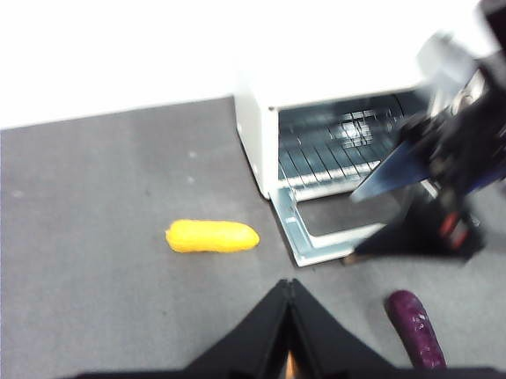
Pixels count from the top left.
Compared with 2 cm, is the yellow corn cob narrower? (Y/N)
=> N
Up or down in the image: which way must the eggplant move to reach the yellow corn cob?
=> up
Compared with the eggplant, is the yellow corn cob further right or left in the photo?
=> left
